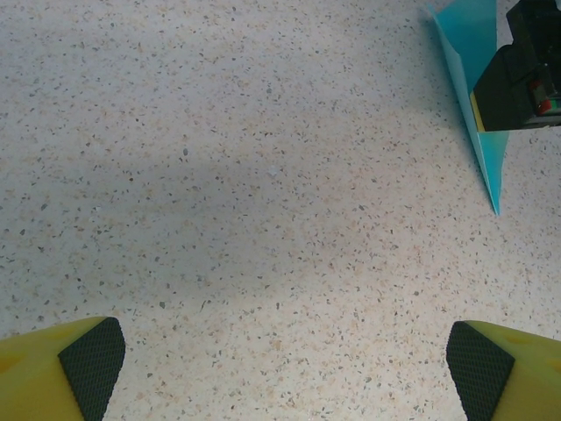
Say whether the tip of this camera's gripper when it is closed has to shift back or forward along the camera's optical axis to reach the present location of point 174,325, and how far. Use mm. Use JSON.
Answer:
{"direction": "forward", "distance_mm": 116}

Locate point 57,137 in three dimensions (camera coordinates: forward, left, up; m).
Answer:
(0.228, 0.151, 0.049)

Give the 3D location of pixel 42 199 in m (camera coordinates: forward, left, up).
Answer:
(0.215, 0.151, 0.007)

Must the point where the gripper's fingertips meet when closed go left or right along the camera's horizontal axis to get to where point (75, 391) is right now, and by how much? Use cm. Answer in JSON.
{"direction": "left", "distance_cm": 4.6}

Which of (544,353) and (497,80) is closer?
(544,353)

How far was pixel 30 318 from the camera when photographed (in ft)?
0.638

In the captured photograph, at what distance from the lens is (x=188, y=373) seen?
0.667ft

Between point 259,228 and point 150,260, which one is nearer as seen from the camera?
point 150,260

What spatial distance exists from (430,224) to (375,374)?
12.1cm

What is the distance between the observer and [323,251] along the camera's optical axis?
244 mm

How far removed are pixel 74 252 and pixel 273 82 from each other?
7.52 inches

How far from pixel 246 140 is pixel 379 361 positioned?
0.182 metres

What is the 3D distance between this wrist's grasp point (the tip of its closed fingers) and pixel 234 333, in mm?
133

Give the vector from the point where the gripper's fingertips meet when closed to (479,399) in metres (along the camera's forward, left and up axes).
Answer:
(-0.014, -0.045, -0.010)

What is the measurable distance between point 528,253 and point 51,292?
0.352 meters

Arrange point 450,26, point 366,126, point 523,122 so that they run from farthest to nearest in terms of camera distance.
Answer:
point 450,26 → point 366,126 → point 523,122

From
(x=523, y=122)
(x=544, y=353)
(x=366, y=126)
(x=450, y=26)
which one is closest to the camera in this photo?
(x=544, y=353)

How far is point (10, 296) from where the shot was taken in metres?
0.196

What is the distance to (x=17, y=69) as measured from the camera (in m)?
0.236

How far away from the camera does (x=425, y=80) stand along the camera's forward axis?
314 millimetres

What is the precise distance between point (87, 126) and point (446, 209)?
278 mm

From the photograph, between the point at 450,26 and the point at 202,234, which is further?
the point at 450,26

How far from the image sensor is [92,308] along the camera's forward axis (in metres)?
0.203

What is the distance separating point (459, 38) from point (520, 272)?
21.2 cm

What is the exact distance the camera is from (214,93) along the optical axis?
0.863 feet

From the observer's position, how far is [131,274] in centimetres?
21.3

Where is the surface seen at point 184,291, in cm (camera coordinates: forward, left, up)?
(21.6, 6.1, -5.2)
